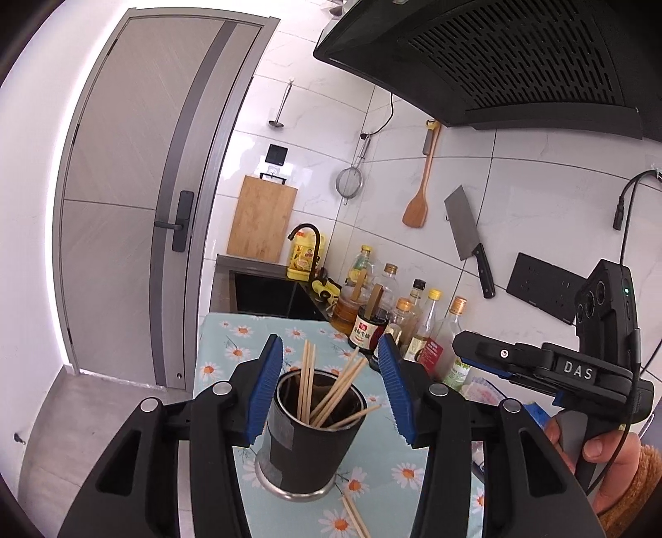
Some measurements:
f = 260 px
the black cylindrical metal holder seen at (312,431) compared to the daisy-print blue cloth seen at (397,475), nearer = black cylindrical metal holder
point (305,178) camera depth (cm) = 113
distance camera to point (326,296) (cm) = 104
point (328,355) depth from viewpoint (cm) = 65
closer to camera (point (517,101) vs point (432,128)) = point (517,101)
camera depth of point (261,127) (cm) = 98
point (360,217) depth from viewpoint (cm) = 105
